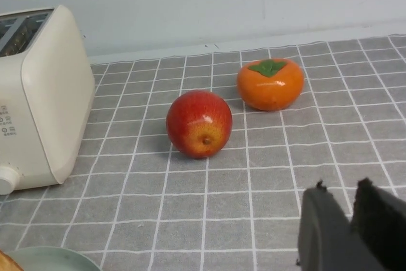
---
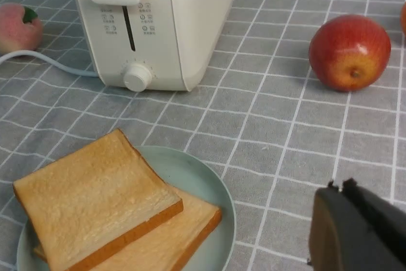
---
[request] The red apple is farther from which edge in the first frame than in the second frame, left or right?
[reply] Right
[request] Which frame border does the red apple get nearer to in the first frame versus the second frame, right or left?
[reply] Left
